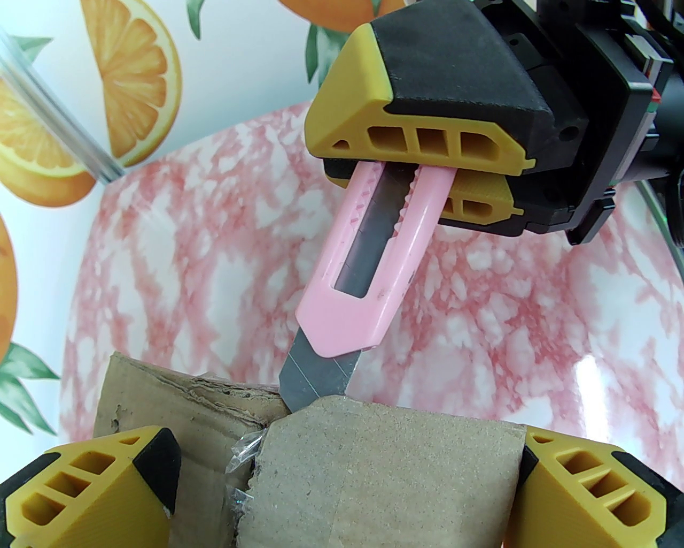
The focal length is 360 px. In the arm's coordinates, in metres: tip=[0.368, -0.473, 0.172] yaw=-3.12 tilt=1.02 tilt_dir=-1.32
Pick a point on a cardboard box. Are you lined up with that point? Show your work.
Cardboard box: pixel (348, 472)
Where the gripper would land if it went straight down: (314, 442)
Error right in the image ≈ 0.014 m
Error up in the image ≈ -0.008 m
Image right, in the arm's axes = (cos(yaw), sin(yaw)) = (cos(-3.12), sin(-3.12)) = (-1.000, -0.022)
Image up, in the arm's axes = (-sin(yaw), cos(yaw)) = (0.022, -1.000)
Move = error right × image right + error up × image up = 0.014 × (-1.000, -0.022) + (-0.008) × (0.022, -1.000) = (-0.014, 0.008) m
Target = tip + move = (0.368, -0.473) + (-0.014, 0.008) = (0.354, -0.465) m
Length of the move = √((-0.014)² + 0.008²) = 0.016 m
Lined up (within 0.02 m)? 0.016 < 0.02, so yes
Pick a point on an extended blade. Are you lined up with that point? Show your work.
Extended blade: pixel (310, 375)
Where the gripper would land if it went straight down: (314, 442)
Error right in the image ≈ 0.002 m
Error up in the image ≈ 0.017 m
Image right, in the arm's axes = (cos(yaw), sin(yaw)) = (cos(-3.12), sin(-3.12)) = (-1.000, -0.022)
Image up, in the arm's axes = (-sin(yaw), cos(yaw)) = (0.022, -1.000)
Move = error right × image right + error up × image up = 0.002 × (-1.000, -0.022) + 0.017 × (0.022, -1.000) = (-0.002, -0.017) m
Target = tip + move = (0.368, -0.473) + (-0.002, -0.017) = (0.366, -0.490) m
Length of the move = √((-0.002)² + (-0.017)²) = 0.017 m
Lined up (within 0.02 m)? 0.017 < 0.02, so yes
